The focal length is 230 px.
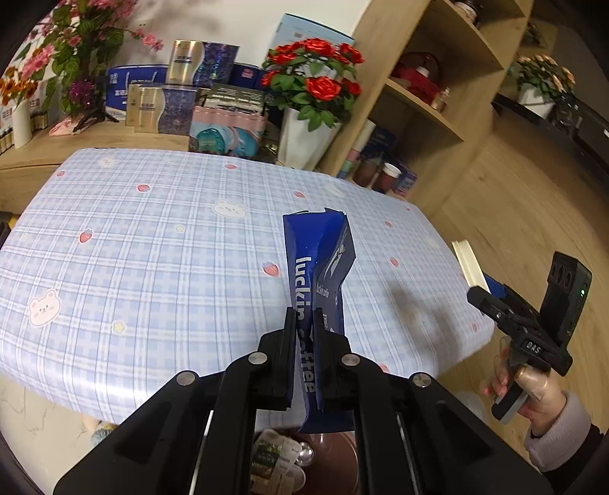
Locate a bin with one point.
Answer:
[335, 453]

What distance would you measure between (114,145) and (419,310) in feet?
3.04

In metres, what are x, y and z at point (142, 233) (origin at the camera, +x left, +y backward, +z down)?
(0.256, -0.310, -0.031)

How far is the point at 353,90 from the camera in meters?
0.53

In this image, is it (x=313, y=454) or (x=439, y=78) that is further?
(x=439, y=78)

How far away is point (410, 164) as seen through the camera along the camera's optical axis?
2.992ft

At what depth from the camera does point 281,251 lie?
1.312 feet

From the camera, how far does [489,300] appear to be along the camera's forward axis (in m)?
0.16

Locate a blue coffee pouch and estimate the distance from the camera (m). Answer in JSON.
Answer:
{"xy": [320, 274], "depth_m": 0.129}

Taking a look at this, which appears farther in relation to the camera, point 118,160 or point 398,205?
point 398,205

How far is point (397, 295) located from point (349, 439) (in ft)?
1.01

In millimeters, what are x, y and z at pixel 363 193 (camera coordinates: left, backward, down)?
(-194, -715, -189)

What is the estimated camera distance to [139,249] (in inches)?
11.42

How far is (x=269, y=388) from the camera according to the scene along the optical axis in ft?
0.22

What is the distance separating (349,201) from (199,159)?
418mm

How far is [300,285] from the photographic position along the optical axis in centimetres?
12.5

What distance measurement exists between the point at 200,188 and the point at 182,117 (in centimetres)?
37.8

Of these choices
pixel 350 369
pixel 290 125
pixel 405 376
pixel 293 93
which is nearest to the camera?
pixel 350 369

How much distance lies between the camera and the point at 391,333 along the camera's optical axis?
36.2 cm
